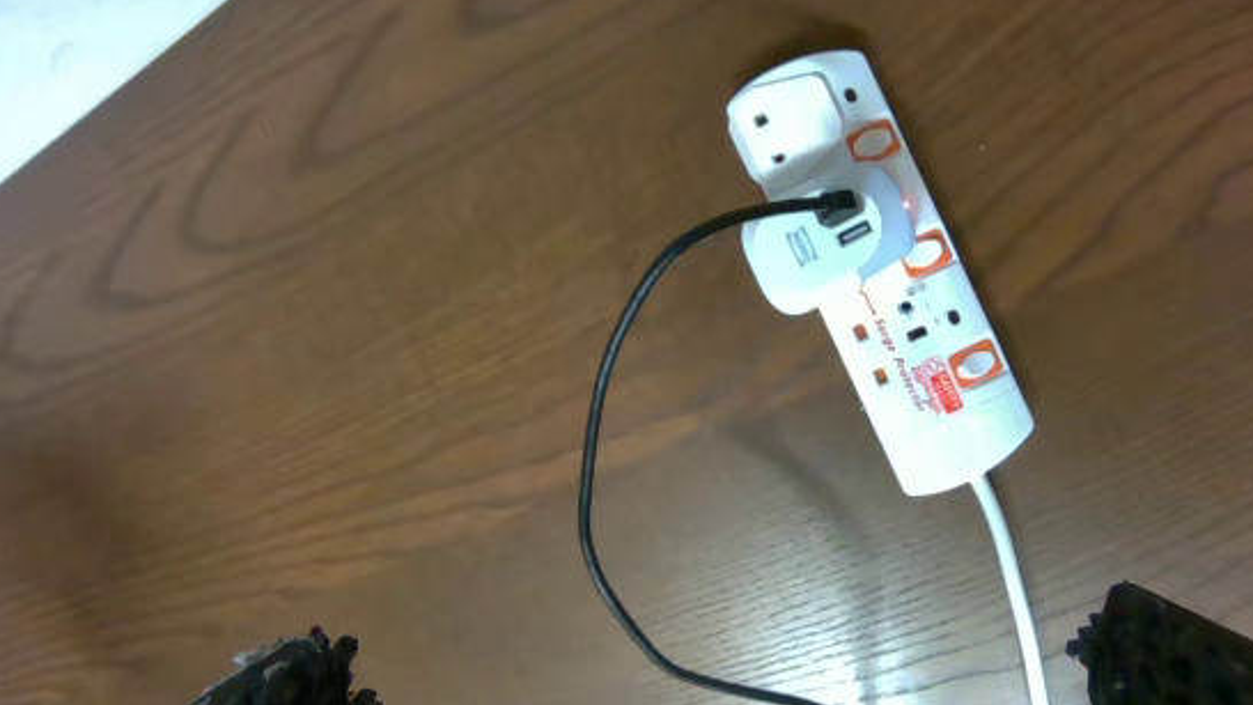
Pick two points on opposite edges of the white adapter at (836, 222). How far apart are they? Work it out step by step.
True size ≈ 20.5 cm
Endpoints: (767, 72), (958, 484)
Apparent size = sqrt((958 - 767)^2 + (484 - 72)^2) = 454 px
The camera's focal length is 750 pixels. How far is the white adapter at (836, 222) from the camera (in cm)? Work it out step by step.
Distance from the camera = focal length * true size / apparent size = 750 * 20.5 / 454 = 33.9 cm
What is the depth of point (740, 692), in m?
0.410
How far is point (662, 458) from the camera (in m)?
0.405
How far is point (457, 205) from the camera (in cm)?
41.8
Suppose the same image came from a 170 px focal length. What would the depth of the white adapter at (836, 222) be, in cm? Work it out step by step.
Distance from the camera = focal length * true size / apparent size = 170 * 20.5 / 454 = 7.7 cm
